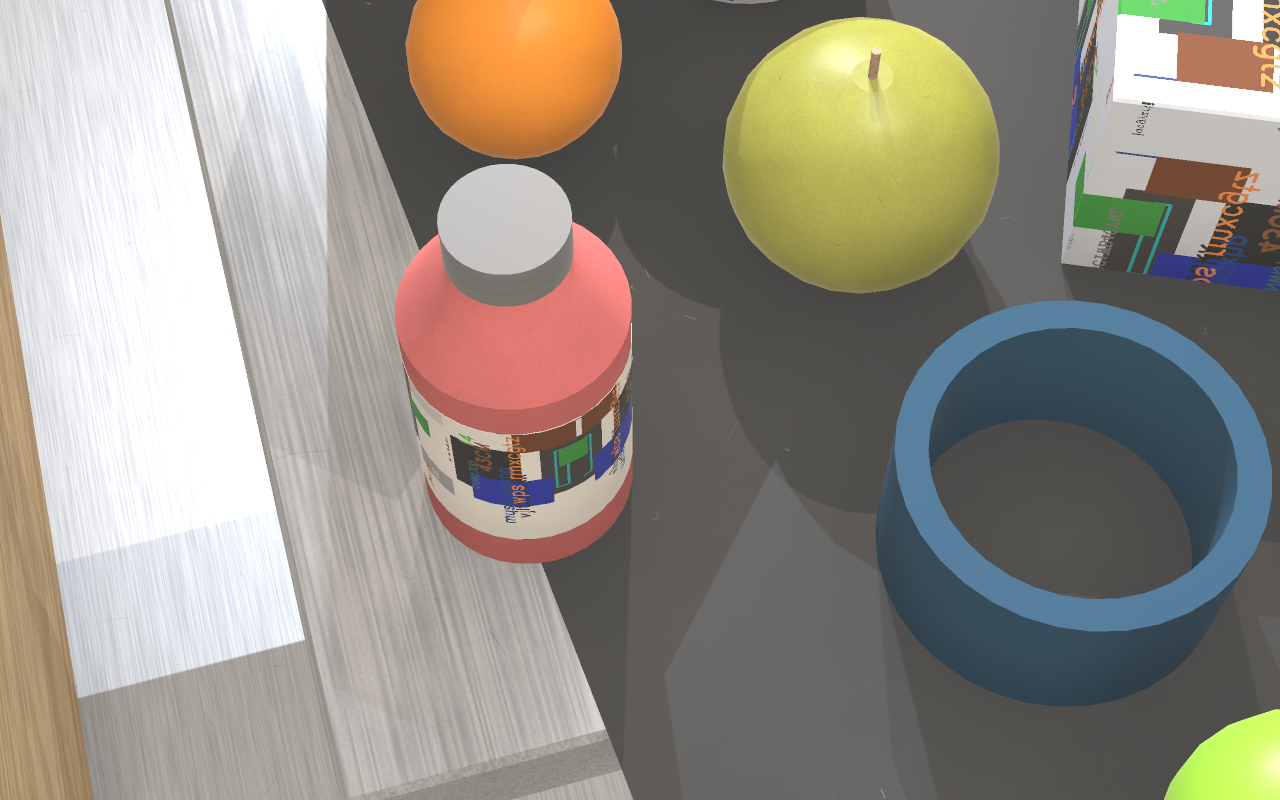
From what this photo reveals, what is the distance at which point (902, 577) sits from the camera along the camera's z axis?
1.727 ft

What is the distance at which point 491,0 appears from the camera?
0.571 metres

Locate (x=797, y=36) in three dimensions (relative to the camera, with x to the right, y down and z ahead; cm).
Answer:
(4.3, -9.9, 56.2)

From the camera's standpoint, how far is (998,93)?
0.627 meters

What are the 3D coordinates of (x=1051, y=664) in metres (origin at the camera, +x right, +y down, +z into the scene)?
(0.101, 0.065, 0.506)

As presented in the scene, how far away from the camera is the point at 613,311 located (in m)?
0.483

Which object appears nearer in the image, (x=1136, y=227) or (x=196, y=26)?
(x=1136, y=227)

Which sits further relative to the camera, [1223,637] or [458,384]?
[1223,637]

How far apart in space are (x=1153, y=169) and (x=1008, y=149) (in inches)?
2.82

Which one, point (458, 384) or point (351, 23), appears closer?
point (458, 384)

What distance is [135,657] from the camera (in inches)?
52.97

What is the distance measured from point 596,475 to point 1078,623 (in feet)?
0.406

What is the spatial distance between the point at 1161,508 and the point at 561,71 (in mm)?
203

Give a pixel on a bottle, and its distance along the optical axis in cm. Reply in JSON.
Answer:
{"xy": [519, 369], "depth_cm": 47.2}

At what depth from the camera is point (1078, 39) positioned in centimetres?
63.1

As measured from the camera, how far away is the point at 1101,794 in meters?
0.517

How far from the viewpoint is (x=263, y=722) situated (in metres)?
1.323

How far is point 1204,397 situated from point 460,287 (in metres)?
0.193
